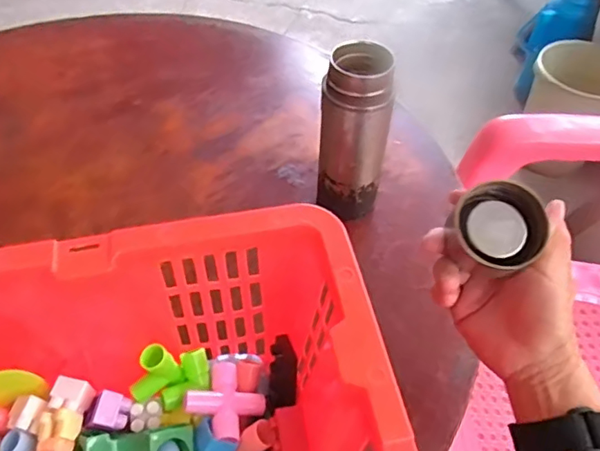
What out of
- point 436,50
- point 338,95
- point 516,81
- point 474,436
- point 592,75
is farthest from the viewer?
point 436,50

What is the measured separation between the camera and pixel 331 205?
1.790 feet

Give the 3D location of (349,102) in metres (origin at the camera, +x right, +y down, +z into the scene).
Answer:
(0.042, -0.104, 0.454)

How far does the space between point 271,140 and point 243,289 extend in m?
0.29

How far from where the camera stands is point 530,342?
1.146 ft

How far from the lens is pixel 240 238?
1.147ft

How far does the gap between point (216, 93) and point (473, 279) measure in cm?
43.0

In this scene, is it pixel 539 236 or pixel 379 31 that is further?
pixel 379 31

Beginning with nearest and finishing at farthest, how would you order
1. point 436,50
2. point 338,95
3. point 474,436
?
point 338,95, point 474,436, point 436,50

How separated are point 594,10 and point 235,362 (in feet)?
4.24

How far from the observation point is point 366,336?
0.983ft

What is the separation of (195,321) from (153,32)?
53.2cm

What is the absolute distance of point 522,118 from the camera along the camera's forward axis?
59.3cm

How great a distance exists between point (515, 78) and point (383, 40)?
1.324ft

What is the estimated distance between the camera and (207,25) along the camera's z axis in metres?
0.79

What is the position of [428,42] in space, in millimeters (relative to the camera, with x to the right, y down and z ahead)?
(382, -541, 1593)

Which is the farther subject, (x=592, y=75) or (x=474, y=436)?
(x=592, y=75)

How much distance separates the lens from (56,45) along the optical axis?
740mm

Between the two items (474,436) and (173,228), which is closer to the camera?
(173,228)

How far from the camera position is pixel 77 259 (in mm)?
331

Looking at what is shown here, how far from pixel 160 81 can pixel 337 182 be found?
323mm

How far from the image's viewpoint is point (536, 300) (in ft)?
1.14

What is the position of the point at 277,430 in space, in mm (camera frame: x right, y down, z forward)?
(-16, 142, 372)
